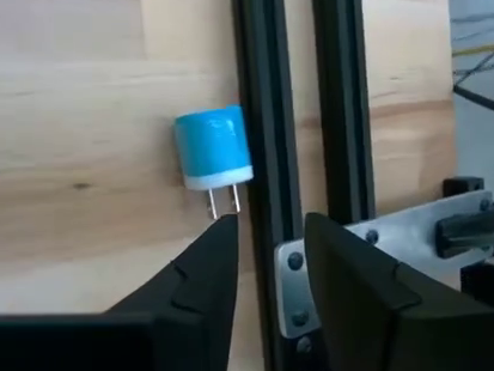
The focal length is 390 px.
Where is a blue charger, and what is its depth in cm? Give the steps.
Pixel: (212, 141)
Edges: (182, 169), (249, 157)
Size in pixels = √((249 − 182)² + (169 − 157)²) = 68 px
Actual size ≈ 3.3 cm
Distance = focal length × actual size / size in pixels = 390 × 3.3 / 68 = 18.9 cm
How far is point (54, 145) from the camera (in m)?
0.178
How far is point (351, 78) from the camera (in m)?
0.230
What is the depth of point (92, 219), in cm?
18.8
